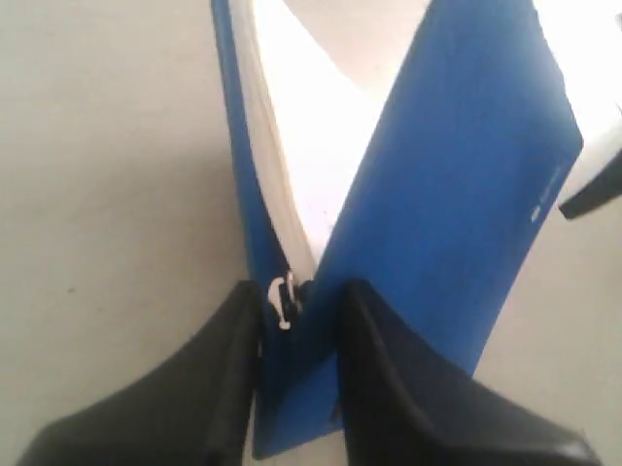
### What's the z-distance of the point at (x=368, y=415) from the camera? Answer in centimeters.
Looking through the camera, the point at (x=368, y=415) is about 8.6 cm away.

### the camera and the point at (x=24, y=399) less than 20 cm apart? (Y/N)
Y

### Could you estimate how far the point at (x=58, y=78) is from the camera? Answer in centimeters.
The distance from the camera to the point at (x=58, y=78) is 19.9 cm.

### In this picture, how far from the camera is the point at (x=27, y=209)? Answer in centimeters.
The point at (x=27, y=209) has a depth from the camera of 17.3 cm.

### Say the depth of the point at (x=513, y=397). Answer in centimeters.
The distance between the lens and the point at (x=513, y=397) is 29.4 cm.

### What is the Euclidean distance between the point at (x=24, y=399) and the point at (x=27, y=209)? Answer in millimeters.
In the real scene, the point at (x=24, y=399) and the point at (x=27, y=209) are separated by 65 mm, point to point.

